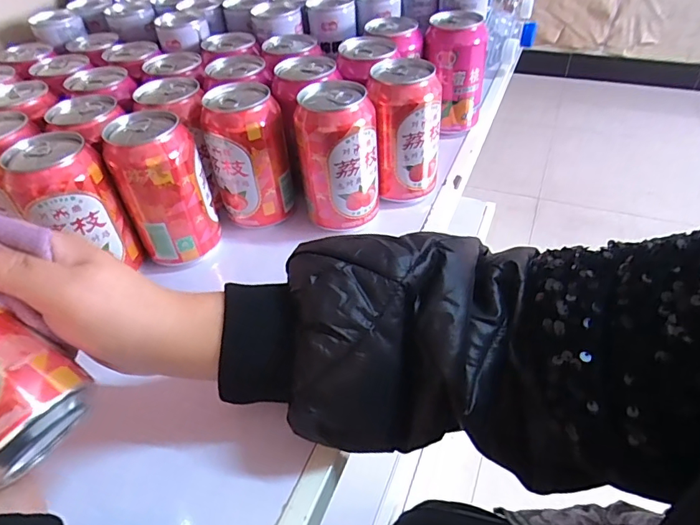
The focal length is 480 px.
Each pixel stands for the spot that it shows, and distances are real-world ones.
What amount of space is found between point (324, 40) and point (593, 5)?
2.425 meters

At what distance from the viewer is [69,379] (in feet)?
0.718

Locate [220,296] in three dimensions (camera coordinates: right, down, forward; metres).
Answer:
(-0.070, 0.018, 0.258)

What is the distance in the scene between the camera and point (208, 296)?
25.8cm

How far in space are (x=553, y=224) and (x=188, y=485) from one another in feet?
5.496

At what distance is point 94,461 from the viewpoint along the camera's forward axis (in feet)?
0.900

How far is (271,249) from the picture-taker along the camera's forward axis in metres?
0.425

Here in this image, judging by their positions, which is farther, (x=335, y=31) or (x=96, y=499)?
(x=335, y=31)

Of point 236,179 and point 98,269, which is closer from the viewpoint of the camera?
point 98,269

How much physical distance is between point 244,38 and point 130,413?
1.251ft

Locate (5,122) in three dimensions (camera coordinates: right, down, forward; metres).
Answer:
(-0.267, -0.109, 0.370)

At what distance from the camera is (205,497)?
26.1cm

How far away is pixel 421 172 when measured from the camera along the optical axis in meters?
0.424

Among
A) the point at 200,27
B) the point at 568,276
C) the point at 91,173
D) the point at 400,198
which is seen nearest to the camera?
the point at 568,276

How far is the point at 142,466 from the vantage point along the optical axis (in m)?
0.274

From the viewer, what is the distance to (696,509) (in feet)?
0.624

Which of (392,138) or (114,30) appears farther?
(114,30)

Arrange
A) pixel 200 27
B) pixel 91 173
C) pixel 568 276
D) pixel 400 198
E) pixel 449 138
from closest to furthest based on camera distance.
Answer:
1. pixel 568 276
2. pixel 91 173
3. pixel 400 198
4. pixel 200 27
5. pixel 449 138

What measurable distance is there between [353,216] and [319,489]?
0.222 m

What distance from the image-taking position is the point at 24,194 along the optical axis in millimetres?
319

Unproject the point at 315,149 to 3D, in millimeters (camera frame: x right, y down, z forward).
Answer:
(-27, -87, 367)

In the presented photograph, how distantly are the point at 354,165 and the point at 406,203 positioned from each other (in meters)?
0.089

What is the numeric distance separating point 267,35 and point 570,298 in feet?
1.336
